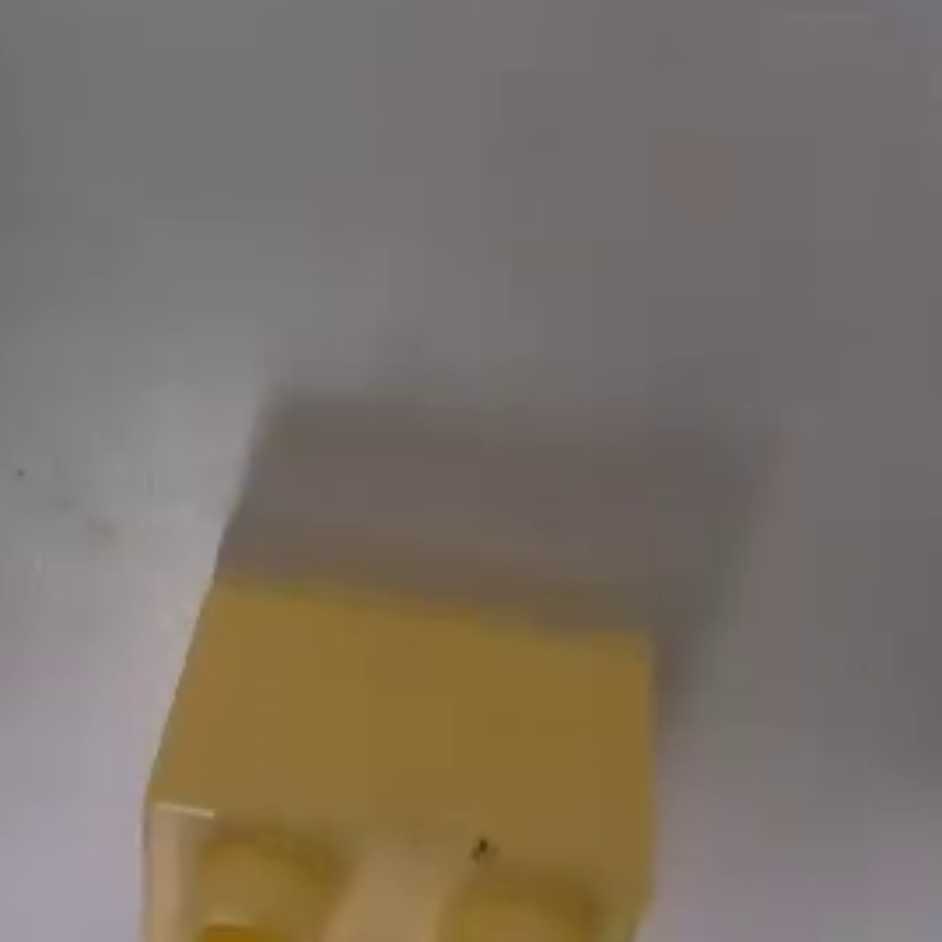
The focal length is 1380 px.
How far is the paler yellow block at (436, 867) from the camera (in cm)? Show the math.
Actual span ≈ 3.1 cm
Opposite edges: (143, 821), (645, 900)
Apparent span = √((645 - 143)² + (900 - 821)²) = 508 px
Distance from the camera = focal length × actual span / apparent span = 1380 × 3.1 / 508 = 8.4 cm
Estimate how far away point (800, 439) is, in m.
0.085
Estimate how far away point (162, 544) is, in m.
0.098
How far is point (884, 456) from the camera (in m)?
0.085
